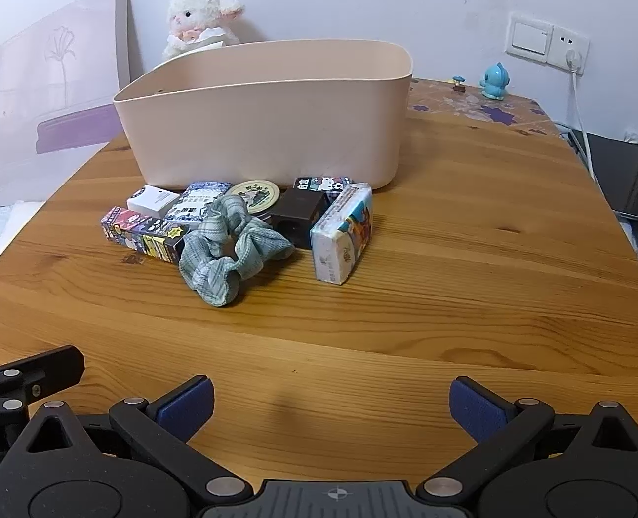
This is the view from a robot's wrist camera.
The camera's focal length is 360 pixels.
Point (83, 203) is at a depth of 39.5 cm.
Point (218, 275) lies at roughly 25.0 cm from the camera.
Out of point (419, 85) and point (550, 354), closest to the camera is point (550, 354).
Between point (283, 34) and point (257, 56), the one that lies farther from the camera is point (283, 34).
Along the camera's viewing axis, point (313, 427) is 19.3 cm out.
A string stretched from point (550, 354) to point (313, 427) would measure 16.8 cm.
